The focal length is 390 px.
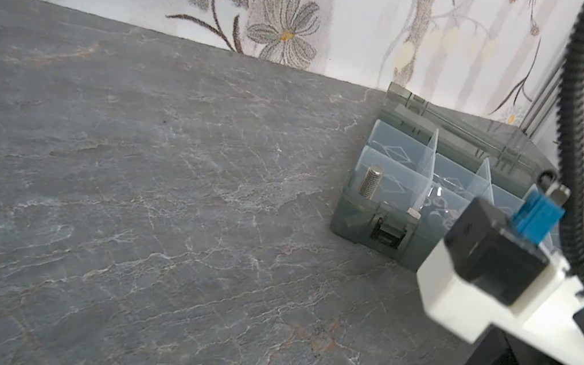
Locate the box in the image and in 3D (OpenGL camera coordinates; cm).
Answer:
[350, 217], at (5.1, -2.8, -32.5)

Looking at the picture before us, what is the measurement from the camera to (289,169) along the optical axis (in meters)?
0.394

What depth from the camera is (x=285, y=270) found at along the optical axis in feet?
0.976

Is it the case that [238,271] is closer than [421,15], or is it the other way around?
[238,271]

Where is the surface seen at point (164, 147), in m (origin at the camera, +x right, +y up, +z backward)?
(-0.098, 0.024, -0.365)

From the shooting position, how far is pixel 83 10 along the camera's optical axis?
0.524 metres

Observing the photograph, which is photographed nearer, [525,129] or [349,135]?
[349,135]

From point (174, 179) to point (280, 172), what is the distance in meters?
0.091

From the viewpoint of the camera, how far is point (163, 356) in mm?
231

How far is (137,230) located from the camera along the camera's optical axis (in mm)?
293

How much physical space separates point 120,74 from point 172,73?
0.050m

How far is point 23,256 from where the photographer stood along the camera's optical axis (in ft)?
0.852

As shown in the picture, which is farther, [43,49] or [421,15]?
[421,15]

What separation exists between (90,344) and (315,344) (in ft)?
0.401

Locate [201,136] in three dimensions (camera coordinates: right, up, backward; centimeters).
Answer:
(-7.5, 3.6, -39.1)

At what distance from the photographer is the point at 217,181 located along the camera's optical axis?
1.152 ft

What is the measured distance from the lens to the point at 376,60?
2.129 ft

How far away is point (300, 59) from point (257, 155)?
0.884 ft
